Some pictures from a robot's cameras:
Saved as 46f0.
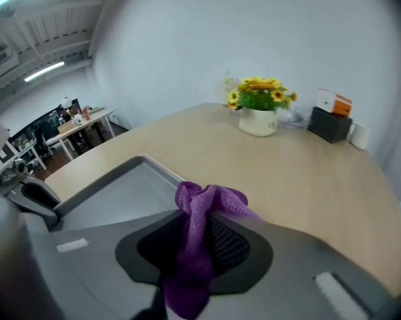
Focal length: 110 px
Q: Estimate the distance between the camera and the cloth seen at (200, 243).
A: ~8.9 cm
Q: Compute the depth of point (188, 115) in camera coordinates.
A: ~52.5 cm
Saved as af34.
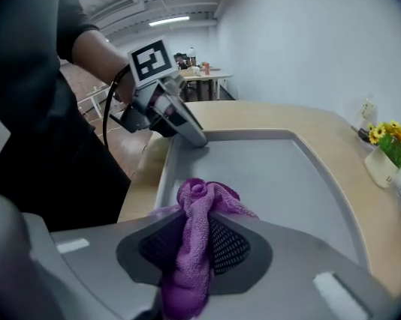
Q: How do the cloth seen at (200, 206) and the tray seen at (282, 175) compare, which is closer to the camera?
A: the cloth
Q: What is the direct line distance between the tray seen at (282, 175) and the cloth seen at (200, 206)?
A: ~14.0 cm
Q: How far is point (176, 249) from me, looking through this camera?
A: ~8.8 cm
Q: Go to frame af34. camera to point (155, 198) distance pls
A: ~15.6 cm
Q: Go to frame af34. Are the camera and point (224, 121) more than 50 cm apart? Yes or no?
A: no
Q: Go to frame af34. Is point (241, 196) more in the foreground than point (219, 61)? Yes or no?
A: yes
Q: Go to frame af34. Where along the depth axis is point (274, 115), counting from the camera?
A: ~32.5 cm
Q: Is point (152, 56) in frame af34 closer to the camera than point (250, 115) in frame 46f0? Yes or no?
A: yes
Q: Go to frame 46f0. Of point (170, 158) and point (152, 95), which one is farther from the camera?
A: point (152, 95)
